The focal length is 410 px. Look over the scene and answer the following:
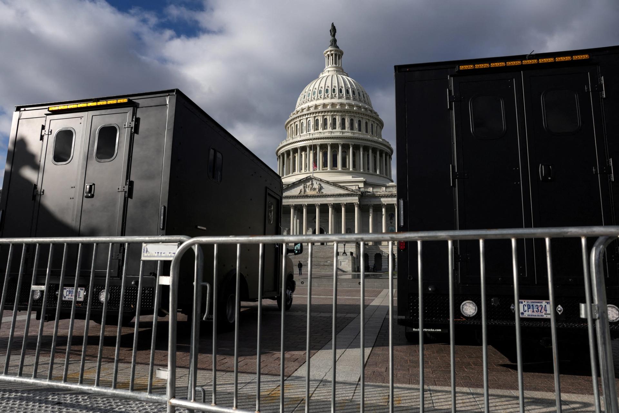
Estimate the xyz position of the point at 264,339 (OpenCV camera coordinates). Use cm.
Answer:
(-81, 237, 737)

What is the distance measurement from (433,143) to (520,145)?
43.9 inches

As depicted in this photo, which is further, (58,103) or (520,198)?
(58,103)

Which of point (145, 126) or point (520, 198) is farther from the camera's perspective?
point (145, 126)

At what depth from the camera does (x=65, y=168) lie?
6594 mm

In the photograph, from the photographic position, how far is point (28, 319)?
13.7 ft

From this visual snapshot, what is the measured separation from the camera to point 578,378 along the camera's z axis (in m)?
4.84

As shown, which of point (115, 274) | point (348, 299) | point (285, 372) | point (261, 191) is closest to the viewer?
point (285, 372)

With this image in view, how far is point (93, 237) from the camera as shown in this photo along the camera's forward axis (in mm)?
4059

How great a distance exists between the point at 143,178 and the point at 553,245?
5.69 meters

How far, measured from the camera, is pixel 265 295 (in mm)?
9516

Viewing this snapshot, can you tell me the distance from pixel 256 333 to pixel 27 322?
4.17 m

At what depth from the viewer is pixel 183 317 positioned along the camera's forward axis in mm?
10586

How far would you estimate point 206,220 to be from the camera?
23.2 feet

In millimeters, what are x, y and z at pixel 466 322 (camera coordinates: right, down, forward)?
(1900, 1403, 4980)

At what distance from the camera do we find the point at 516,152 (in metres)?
5.48

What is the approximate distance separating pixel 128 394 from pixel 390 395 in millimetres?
2233

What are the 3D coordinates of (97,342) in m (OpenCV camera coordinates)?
(-3.54, 2.27, 6.88)

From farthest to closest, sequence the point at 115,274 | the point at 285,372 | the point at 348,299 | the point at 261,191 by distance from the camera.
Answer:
the point at 348,299, the point at 261,191, the point at 115,274, the point at 285,372

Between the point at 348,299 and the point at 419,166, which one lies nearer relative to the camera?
the point at 419,166

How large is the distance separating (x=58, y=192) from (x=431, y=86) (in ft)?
19.5

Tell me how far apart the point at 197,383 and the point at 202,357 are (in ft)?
4.42

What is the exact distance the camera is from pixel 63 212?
21.2 ft
